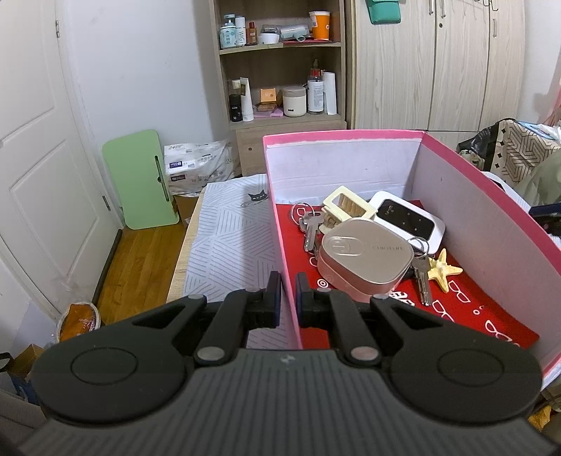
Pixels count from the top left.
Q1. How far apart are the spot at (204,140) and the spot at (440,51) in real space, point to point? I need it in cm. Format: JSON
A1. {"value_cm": 126.6}

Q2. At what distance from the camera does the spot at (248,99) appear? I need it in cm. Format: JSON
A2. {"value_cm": 99.0}

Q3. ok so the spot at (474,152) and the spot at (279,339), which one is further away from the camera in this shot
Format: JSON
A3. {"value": "spot at (474,152)"}

